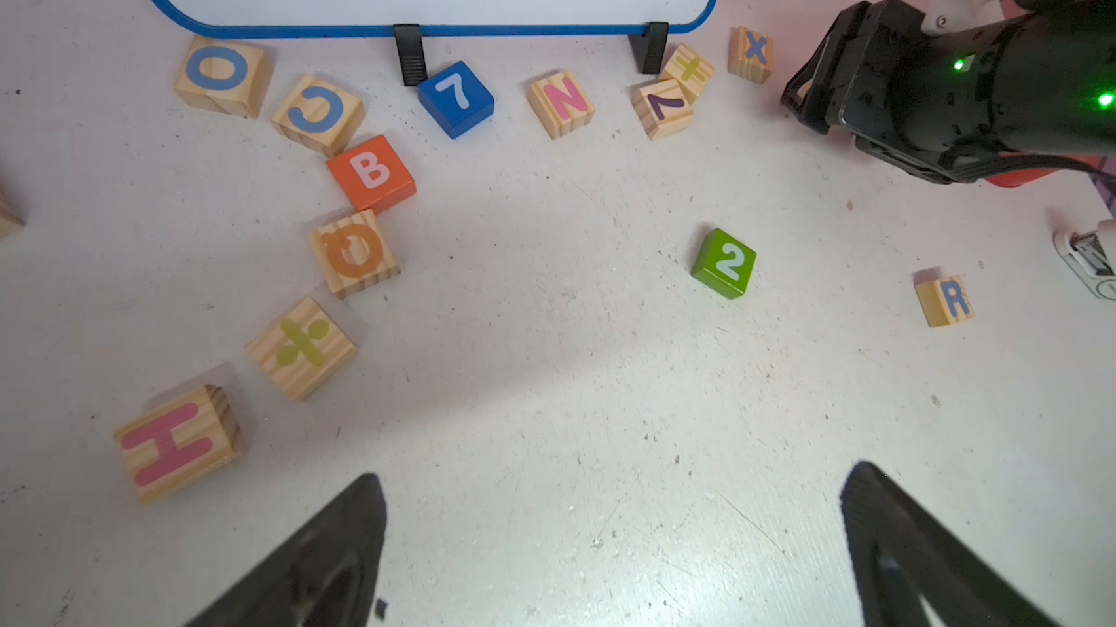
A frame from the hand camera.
1. Suppose the block at pixel (x=182, y=442) and the green cube at pixel (x=723, y=264) switched positions. On which side of the green cube at pixel (x=723, y=264) would the block at pixel (x=182, y=442) then be, right or left?
Right
2. If the block at pixel (x=182, y=442) and the green cube at pixel (x=723, y=264) traded places in a tray, with the block at pixel (x=182, y=442) moving to where the green cube at pixel (x=723, y=264) is, which way in the image would the block at pixel (x=182, y=442) move, left or right?
Right
3. If this scene were split into depth-ordered layers for compositing, would the layer for the block at pixel (x=182, y=442) sit below the layer for the green cube at pixel (x=723, y=264)?
No
4. Pulled directly away from the camera, would the block at pixel (x=182, y=442) lead the way ahead of the green cube at pixel (x=723, y=264)?
No
